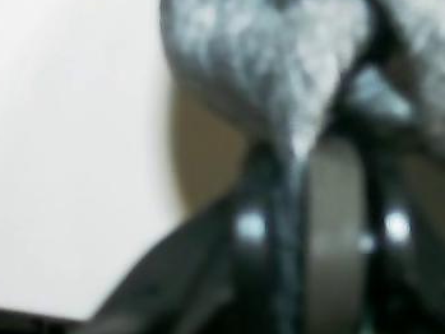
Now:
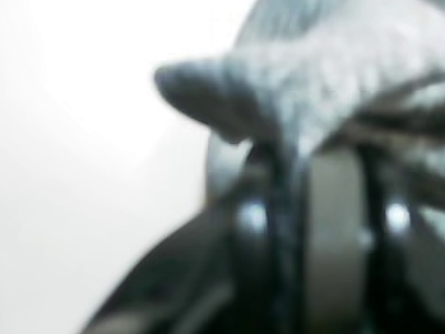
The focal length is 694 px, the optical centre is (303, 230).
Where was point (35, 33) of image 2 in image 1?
out of view
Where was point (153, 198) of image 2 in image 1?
out of view
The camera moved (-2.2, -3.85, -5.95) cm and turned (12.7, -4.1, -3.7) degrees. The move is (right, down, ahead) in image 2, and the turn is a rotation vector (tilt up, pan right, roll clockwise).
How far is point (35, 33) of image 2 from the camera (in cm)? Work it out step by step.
Same point in image 1: out of view, so can't triangulate
Estimated depth ≈ 25.4 cm
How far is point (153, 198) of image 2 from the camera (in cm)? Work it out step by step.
Same point in image 1: out of view, so can't triangulate
Estimated depth ≈ 23.7 cm
